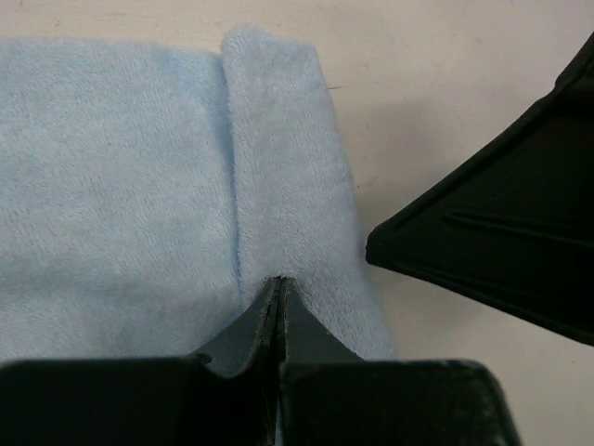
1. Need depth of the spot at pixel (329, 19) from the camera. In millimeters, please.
Looks like 218mm.
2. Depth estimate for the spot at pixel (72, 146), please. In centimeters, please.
The camera is 13.4cm from the spot at pixel (72, 146).
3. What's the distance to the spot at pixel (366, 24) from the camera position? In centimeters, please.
It's roughly 23.0cm from the lens.
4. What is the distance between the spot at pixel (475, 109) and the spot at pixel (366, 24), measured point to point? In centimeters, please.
About 9.7cm.
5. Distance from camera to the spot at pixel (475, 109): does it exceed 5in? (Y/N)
Y.
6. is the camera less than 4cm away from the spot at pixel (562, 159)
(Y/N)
N.
